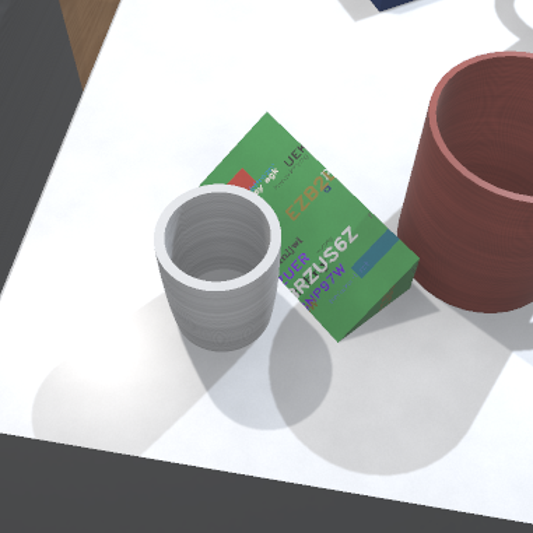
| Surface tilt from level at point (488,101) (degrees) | 90° |
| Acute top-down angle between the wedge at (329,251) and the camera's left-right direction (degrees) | 52° |
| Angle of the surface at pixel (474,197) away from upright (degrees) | 0° |
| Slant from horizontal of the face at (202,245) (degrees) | 87° |
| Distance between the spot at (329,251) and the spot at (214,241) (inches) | 2 inches |
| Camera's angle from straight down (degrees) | 31° |
